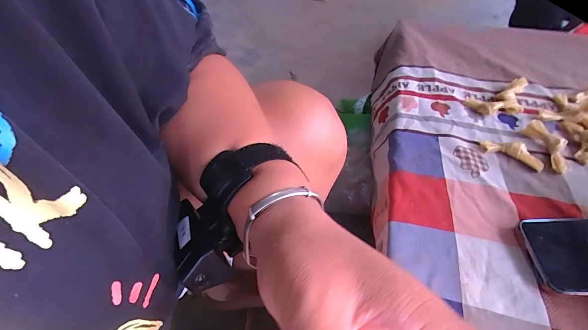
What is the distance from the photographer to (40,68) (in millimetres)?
142

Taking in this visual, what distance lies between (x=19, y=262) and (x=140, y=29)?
13.6 cm

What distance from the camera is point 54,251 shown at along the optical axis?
15.2cm

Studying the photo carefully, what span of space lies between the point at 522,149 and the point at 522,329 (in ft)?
0.755

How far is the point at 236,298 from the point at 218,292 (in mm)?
39

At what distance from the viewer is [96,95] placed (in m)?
0.161

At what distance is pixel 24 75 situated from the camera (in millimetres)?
139

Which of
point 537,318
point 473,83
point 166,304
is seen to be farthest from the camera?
point 473,83

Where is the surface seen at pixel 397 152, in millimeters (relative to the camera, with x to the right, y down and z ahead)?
(147, -18, 435)

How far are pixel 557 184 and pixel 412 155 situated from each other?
175mm

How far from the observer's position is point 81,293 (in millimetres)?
161

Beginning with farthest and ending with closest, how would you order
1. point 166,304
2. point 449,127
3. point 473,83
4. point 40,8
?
point 473,83 → point 449,127 → point 166,304 → point 40,8

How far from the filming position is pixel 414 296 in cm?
12.0

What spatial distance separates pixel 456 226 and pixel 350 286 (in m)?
0.277

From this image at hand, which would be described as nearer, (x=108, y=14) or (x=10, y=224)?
(x=10, y=224)

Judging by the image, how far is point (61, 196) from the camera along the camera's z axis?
0.138 m

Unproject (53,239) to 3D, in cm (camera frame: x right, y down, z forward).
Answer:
(-11.9, 3.7, 15.2)

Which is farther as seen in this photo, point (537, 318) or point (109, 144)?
point (537, 318)

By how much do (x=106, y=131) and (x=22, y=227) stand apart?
5.9cm

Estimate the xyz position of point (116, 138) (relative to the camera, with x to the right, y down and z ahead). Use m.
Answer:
(-0.100, -0.015, 0.173)

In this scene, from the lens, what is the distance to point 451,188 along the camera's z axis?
39.5 centimetres

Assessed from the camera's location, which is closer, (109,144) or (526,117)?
(109,144)

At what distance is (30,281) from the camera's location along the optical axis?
146mm
